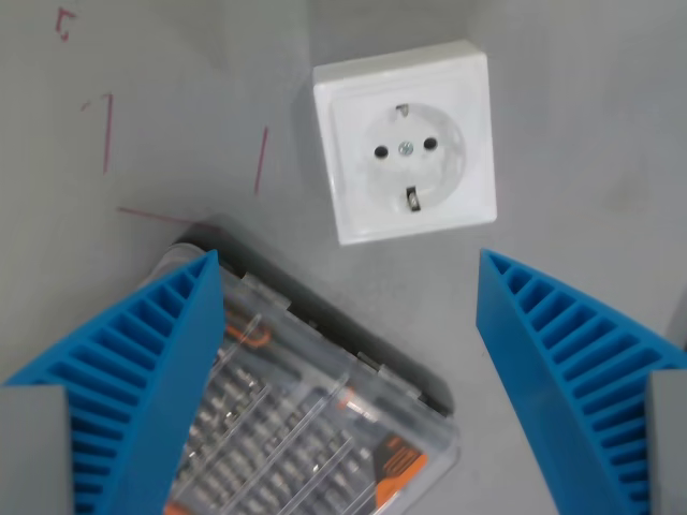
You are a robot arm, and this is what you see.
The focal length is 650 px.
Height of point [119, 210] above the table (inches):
0.0
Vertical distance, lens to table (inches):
11.1
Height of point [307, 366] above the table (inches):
0.7
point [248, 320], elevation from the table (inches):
0.7
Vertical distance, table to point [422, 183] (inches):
1.4
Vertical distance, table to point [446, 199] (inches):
1.9
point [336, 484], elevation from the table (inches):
0.9
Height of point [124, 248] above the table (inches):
0.0
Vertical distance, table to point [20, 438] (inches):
8.2
